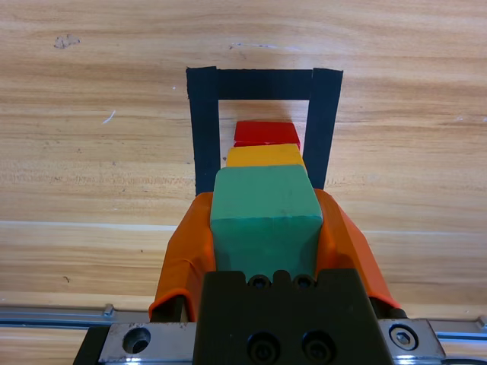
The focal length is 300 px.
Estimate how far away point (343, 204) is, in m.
0.245
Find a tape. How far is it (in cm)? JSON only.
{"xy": [203, 129], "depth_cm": 21.7}
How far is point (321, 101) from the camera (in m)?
0.204
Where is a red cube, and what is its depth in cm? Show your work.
Pixel: (266, 133)
Edge pixels: (235, 132), (297, 136)
Size in the image = sqrt((297 - 235)^2 + (136 - 132)^2) = 62 px
Real size: about 4.1 cm
Depth = focal length * real size / size in the image = 300 * 4.1 / 62 = 19.8 cm
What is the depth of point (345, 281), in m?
0.076
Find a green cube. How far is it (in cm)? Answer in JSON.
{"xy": [264, 220], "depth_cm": 10.8}
